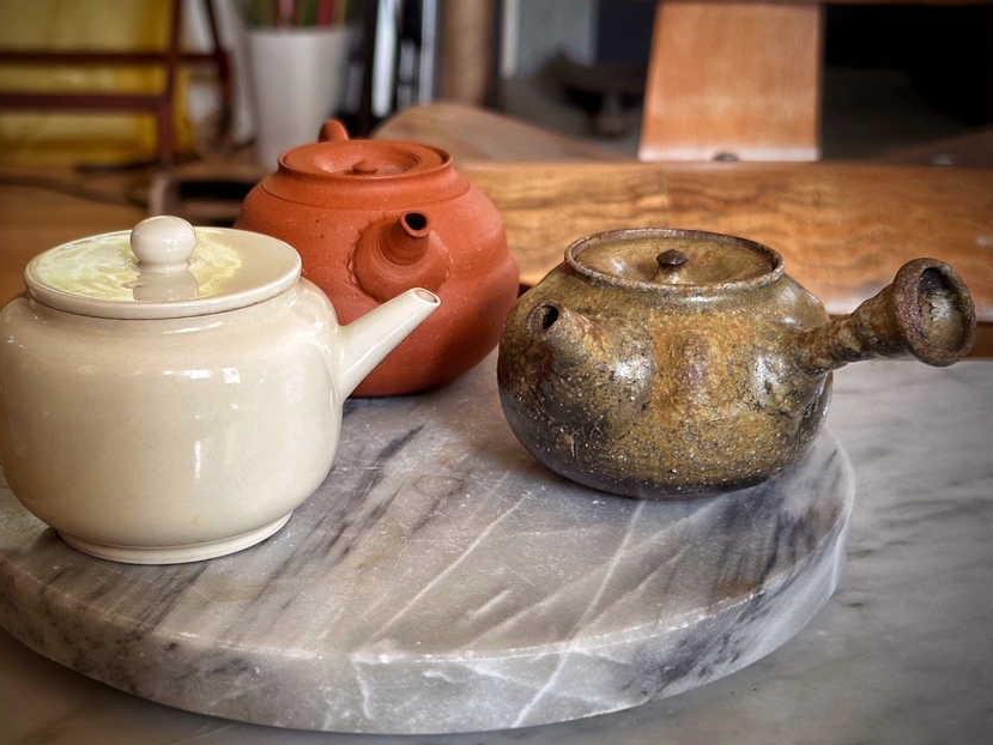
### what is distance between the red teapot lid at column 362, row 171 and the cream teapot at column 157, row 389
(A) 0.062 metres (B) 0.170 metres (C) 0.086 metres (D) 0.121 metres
B

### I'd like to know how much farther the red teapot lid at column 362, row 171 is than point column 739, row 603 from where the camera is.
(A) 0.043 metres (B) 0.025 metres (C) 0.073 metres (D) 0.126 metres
D

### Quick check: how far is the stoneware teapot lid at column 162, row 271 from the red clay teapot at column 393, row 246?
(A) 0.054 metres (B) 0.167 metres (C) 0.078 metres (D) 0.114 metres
D

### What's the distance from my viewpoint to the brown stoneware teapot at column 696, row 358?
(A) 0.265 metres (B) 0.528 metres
B

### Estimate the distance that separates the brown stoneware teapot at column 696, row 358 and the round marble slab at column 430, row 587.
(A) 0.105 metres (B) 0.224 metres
A

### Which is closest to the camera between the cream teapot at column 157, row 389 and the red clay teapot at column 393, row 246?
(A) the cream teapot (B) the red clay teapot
A

